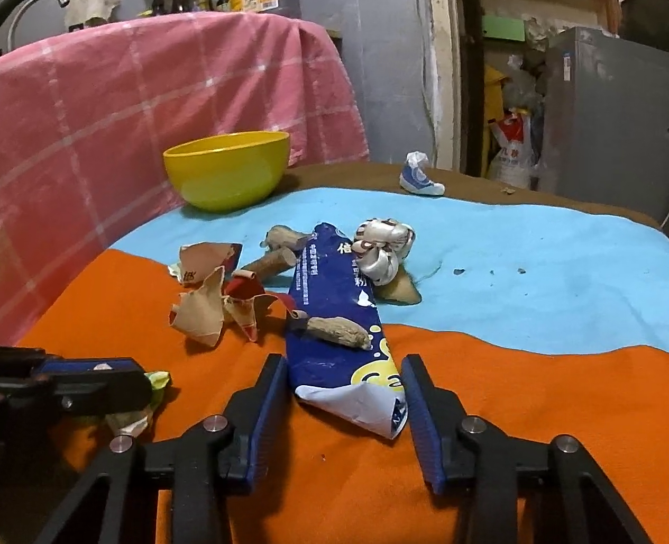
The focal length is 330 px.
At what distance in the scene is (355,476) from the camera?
0.09 m

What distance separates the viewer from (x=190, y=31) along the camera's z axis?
11.58 inches

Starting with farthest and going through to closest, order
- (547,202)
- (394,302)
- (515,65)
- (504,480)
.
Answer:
(515,65)
(547,202)
(394,302)
(504,480)

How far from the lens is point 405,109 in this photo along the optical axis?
63.4 centimetres

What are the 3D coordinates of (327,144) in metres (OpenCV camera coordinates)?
(-0.014, -0.246, 0.593)

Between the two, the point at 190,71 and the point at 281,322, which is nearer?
the point at 281,322

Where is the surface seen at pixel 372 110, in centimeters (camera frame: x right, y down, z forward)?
(8.3, -36.3, 66.6)

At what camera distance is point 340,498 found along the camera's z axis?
8.0 cm

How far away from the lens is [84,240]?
26.9cm

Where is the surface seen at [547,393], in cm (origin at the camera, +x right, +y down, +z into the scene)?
(8.2, 4.6, 9.9)

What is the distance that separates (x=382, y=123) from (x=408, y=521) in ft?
2.39

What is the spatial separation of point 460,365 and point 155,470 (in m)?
0.12

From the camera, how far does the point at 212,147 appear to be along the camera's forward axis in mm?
359

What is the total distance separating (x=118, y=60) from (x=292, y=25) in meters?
0.32

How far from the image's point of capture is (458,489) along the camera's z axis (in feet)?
0.20

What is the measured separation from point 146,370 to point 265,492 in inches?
3.60

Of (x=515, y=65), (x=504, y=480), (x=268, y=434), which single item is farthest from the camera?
(x=515, y=65)

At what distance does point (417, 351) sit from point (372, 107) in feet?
2.18

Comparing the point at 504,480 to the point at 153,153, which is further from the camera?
the point at 153,153

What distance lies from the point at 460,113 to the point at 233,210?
572mm

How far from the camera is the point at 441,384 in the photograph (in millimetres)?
115

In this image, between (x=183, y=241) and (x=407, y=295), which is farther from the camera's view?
(x=183, y=241)

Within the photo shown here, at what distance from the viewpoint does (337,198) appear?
0.29 meters
